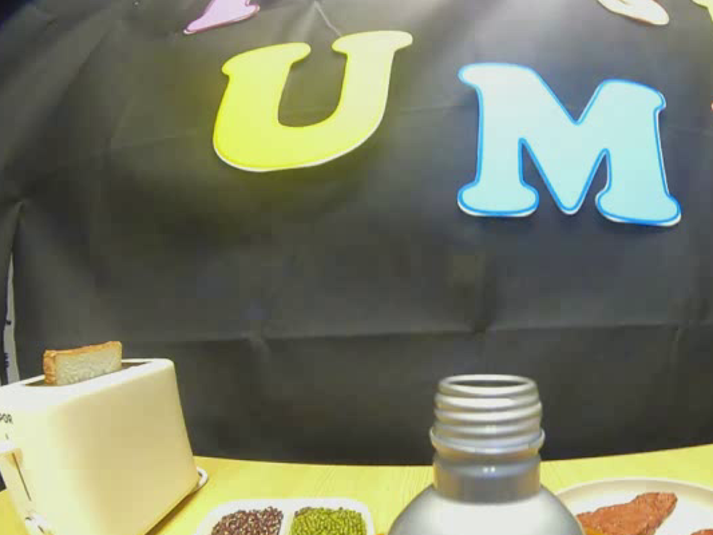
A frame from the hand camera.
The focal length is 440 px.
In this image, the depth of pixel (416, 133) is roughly 57.7 centimeters.
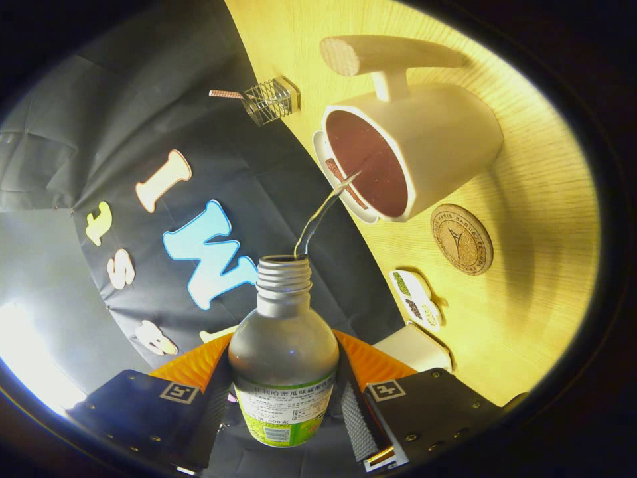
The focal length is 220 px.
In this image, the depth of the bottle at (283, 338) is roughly 9.3 centimeters.
